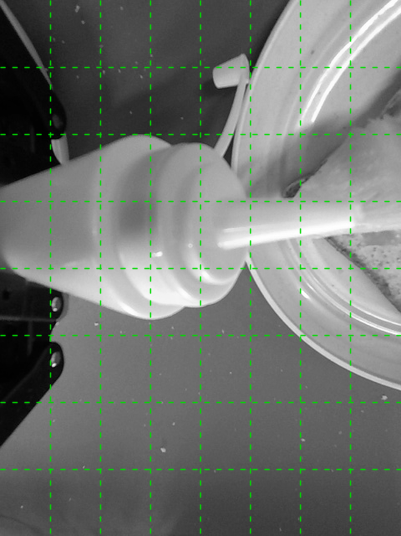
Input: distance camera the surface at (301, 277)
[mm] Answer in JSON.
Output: {"answer_mm": 167}
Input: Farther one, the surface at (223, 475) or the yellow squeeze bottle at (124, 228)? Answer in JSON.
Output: {"answer": "surface at (223, 475)"}
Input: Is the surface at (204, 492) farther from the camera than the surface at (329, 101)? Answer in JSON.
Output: {"answer": true}
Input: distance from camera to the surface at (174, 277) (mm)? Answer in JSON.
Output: {"answer_mm": 74}
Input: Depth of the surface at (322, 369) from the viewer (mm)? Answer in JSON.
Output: {"answer_mm": 199}
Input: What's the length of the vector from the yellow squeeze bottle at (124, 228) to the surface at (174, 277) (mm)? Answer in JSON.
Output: {"answer_mm": 16}
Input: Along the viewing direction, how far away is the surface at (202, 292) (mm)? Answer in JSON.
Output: {"answer_mm": 81}
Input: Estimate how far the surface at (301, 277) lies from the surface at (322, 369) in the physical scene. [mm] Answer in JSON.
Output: {"answer_mm": 70}
